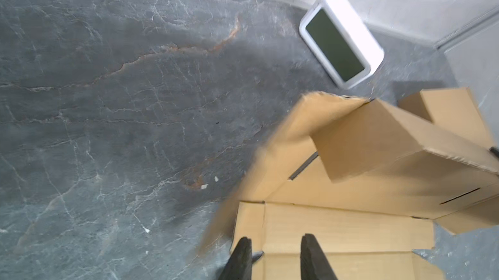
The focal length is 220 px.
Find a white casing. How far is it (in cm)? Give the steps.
Location: (348, 23)
Endpoints: (314, 4), (366, 77)
Span in pixels = sqrt((366 - 314)^2 + (77 - 4)^2) = 90 px
Real span ≈ 13.2 cm
Depth = focal length * real span / span in pixels = 220 * 13.2 / 90 = 32.3 cm
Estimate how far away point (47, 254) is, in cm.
15.7
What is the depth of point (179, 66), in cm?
24.9
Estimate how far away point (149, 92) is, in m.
0.224
